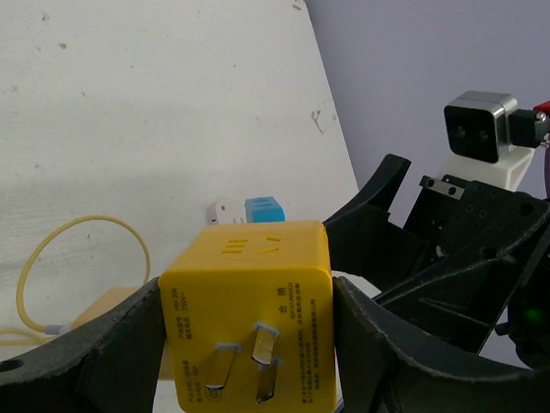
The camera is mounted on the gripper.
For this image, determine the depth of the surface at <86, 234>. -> About 33.3 centimeters.
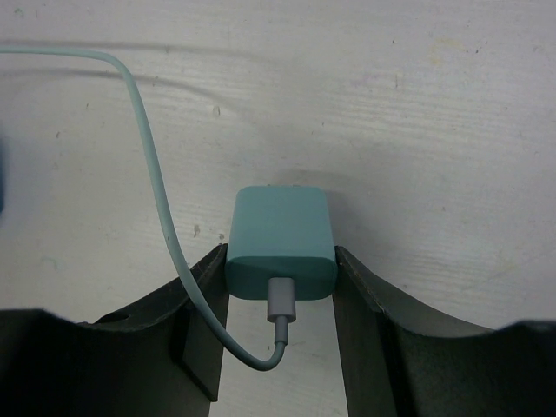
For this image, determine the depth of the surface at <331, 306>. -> About 18.0 centimeters.
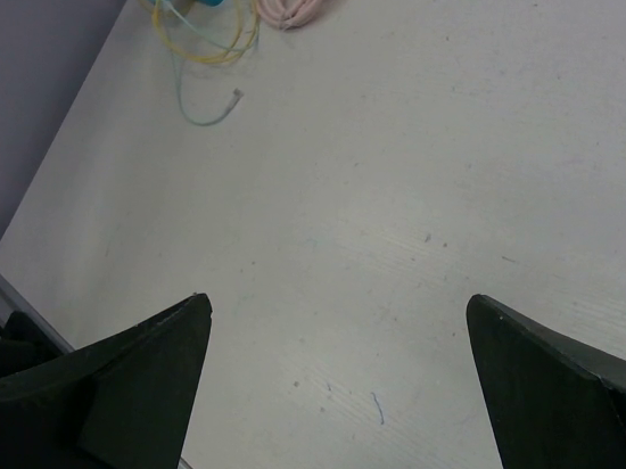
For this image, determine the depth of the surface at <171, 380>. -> About 11.7 centimeters.
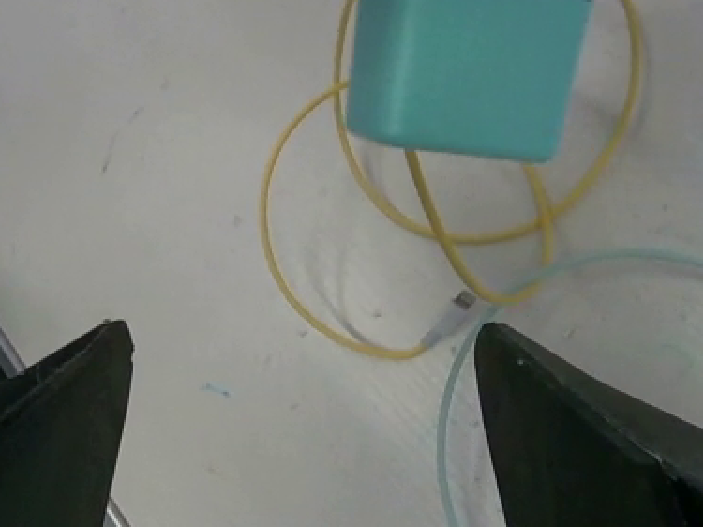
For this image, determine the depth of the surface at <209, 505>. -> About 33.7 centimeters.
